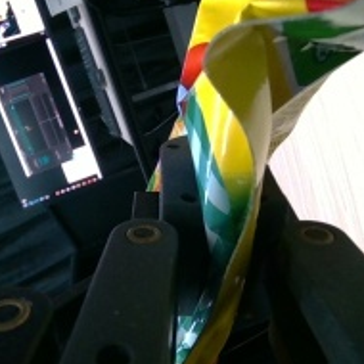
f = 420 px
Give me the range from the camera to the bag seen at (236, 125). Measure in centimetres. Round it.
7 centimetres
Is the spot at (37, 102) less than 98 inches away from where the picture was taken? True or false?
true
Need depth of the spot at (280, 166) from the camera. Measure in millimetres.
573 millimetres
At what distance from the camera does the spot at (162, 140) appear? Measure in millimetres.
1888 millimetres
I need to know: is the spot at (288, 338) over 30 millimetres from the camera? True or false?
true
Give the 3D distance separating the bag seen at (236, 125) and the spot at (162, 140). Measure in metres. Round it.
1.83 metres
